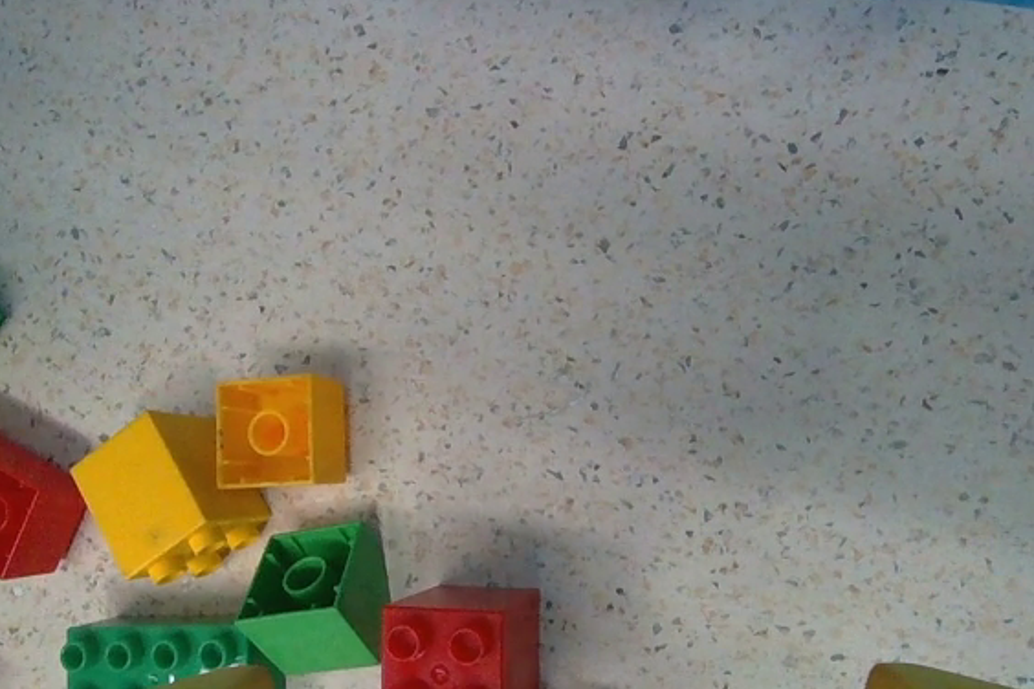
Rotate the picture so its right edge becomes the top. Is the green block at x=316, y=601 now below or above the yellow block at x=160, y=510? Above
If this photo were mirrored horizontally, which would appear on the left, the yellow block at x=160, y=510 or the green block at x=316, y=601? The green block
